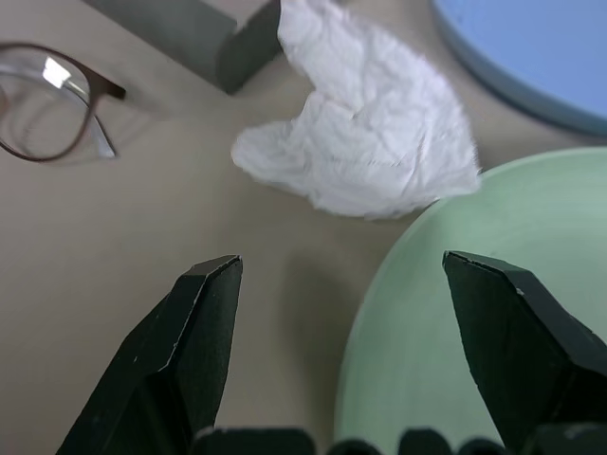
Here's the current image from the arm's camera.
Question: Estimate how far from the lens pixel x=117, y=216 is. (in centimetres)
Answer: 14.6 cm.

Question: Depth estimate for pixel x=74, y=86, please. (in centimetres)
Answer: 17.3 cm.

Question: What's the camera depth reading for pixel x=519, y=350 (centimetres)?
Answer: 7.0 cm.

